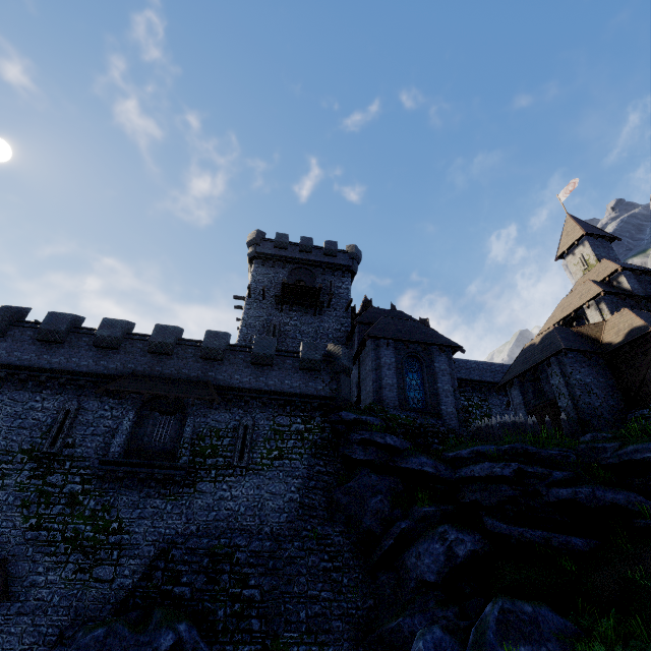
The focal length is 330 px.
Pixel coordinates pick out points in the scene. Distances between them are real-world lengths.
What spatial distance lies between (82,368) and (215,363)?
707cm

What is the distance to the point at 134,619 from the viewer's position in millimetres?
13188

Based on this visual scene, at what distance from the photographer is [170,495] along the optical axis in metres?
16.2

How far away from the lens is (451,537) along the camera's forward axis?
13.5 metres

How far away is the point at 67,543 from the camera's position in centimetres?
1459

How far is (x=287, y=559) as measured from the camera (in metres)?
15.3

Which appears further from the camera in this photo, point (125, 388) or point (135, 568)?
point (125, 388)

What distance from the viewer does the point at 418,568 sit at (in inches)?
535

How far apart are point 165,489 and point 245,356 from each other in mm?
8027

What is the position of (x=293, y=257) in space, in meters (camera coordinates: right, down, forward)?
(-3.20, -6.75, 32.47)

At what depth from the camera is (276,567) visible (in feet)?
49.4

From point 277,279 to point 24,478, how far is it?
72.0 ft

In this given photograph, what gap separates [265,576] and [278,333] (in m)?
17.0

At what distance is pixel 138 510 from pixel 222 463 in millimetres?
4158

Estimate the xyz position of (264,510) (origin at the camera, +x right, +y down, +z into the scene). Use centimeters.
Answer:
(-307, 936, 1650)

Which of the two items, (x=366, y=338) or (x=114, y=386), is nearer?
(x=114, y=386)

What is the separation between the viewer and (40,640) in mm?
12945

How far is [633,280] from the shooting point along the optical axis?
87.7 feet

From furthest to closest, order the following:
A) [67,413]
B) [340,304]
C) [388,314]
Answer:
1. [340,304]
2. [388,314]
3. [67,413]

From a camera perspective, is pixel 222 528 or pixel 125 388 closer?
pixel 222 528

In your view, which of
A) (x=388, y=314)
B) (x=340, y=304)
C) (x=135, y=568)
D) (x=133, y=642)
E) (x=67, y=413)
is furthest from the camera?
(x=340, y=304)

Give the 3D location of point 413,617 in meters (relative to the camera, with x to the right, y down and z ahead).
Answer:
(3.39, 11.25, 12.52)

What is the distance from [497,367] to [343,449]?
90.4ft
